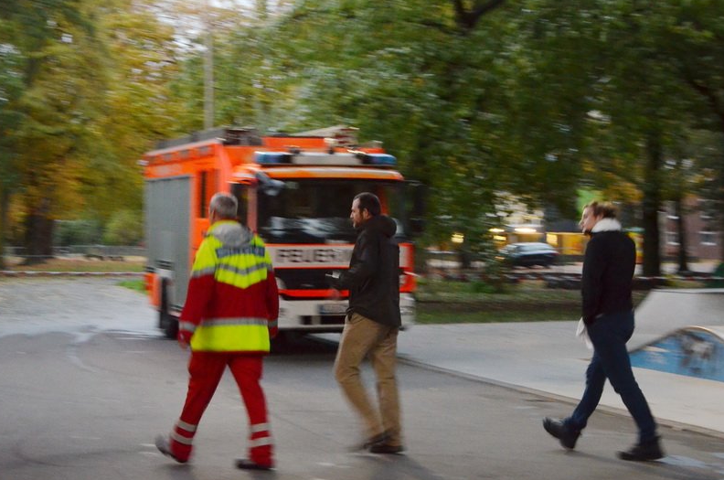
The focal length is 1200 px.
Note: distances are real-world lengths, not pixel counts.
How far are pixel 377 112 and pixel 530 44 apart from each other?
10.1 ft

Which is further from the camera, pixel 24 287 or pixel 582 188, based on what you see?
pixel 24 287

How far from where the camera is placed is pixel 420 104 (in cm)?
2216

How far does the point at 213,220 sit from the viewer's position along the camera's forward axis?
308 inches

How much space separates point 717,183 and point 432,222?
23515 mm

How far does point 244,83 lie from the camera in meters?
27.4

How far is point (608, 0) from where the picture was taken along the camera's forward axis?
2071 cm

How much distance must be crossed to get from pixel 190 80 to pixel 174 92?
7.77 ft

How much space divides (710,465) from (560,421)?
117cm

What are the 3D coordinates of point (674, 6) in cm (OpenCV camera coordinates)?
(531, -397, 2065)

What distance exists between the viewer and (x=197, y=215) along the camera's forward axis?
16.6m

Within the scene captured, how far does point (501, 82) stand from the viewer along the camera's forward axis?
22925mm

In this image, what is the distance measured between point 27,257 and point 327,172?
3655 cm

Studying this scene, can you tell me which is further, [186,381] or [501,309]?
[501,309]

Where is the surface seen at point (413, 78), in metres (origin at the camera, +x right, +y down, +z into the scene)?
(0.97, -3.04, 22.61)

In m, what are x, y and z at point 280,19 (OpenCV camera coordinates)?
(-1.72, -4.64, 25.25)

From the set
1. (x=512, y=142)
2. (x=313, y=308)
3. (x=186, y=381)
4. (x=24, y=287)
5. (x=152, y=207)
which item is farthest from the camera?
(x=24, y=287)

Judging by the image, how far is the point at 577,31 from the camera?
71.5 feet

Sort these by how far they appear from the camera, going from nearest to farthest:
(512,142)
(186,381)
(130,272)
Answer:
1. (186,381)
2. (512,142)
3. (130,272)

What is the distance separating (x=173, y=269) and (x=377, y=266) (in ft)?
32.6

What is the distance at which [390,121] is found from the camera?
2191cm

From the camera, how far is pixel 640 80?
23908mm

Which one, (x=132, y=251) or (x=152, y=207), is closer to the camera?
(x=152, y=207)
